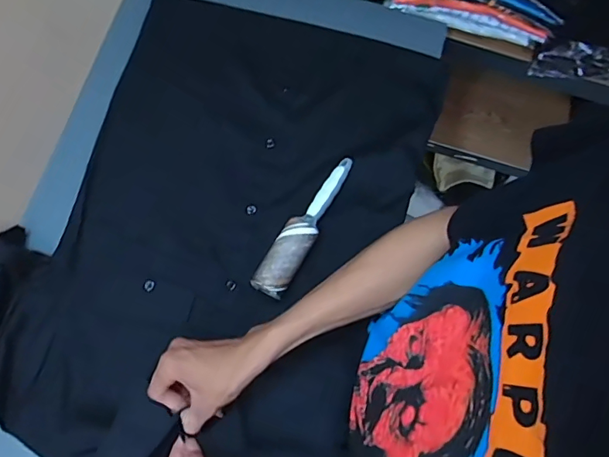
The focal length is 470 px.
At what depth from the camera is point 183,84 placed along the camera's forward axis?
729 mm

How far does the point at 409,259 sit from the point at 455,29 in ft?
1.71

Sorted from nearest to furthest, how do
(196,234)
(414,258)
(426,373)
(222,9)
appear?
(426,373), (414,258), (196,234), (222,9)

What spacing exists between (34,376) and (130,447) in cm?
15.6

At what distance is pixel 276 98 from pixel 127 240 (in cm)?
30.8

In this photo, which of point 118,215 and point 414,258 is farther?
point 118,215

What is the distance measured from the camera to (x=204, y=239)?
0.65 meters

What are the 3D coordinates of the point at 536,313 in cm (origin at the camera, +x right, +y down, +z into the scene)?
(14.6, 5.3, 29.6)

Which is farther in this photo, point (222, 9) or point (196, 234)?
point (222, 9)

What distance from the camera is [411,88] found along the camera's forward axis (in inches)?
29.21

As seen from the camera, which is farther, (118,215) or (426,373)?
(118,215)

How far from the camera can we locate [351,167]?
0.67 m

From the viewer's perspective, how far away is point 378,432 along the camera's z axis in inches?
16.76

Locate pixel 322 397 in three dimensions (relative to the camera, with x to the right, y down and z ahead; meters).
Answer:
(0.022, 0.211, 0.585)

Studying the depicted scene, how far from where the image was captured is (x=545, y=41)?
2.580ft

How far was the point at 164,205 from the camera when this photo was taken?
0.67m

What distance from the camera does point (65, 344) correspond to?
0.60 metres

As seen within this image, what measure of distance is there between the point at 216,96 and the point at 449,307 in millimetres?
498

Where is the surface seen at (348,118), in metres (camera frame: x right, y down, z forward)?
(0.067, -0.166, 0.706)

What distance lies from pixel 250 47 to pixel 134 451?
0.60 meters

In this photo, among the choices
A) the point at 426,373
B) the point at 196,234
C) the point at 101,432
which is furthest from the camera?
the point at 196,234

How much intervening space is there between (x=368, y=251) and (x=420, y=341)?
11.6 centimetres

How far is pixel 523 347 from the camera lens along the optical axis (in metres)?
0.30
